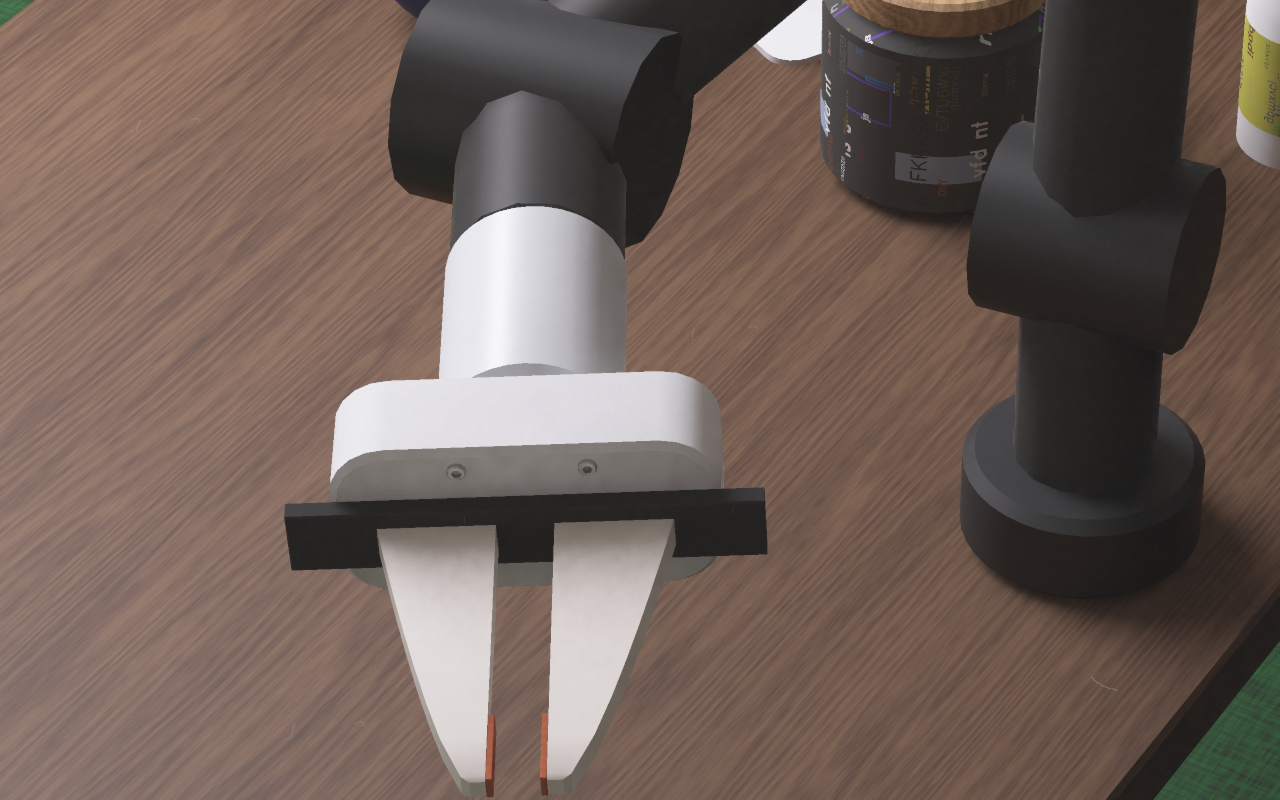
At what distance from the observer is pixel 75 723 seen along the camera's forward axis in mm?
1623

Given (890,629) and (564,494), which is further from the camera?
(890,629)

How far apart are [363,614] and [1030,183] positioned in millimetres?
271

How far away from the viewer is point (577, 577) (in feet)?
4.131

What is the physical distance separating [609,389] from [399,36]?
2.212 feet

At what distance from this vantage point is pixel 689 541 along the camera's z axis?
127.9 cm

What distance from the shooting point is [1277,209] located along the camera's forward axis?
1841 mm

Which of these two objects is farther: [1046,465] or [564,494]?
[1046,465]

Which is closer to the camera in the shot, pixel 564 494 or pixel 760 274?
pixel 564 494

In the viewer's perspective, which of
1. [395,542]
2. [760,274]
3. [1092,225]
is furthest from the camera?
[760,274]

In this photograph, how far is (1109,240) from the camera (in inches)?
62.44

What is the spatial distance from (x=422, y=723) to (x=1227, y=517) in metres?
0.294

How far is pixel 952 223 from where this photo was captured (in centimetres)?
183.6

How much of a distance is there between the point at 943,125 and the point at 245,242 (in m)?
0.263

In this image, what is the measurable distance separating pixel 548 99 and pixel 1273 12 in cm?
51.9

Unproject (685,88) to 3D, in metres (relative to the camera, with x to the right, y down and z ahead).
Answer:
(0.013, -0.090, 1.413)

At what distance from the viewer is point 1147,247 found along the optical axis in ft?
5.190

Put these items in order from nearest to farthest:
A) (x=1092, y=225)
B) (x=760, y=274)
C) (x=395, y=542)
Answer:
(x=395, y=542)
(x=1092, y=225)
(x=760, y=274)

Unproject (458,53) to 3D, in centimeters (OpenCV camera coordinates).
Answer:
(-5.1, -9.8, 139.0)

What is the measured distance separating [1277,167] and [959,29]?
0.154 metres

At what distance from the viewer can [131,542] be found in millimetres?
1695

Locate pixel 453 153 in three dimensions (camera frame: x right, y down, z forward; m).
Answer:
(-0.053, -0.070, 1.392)

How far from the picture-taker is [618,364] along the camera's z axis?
51.76 inches
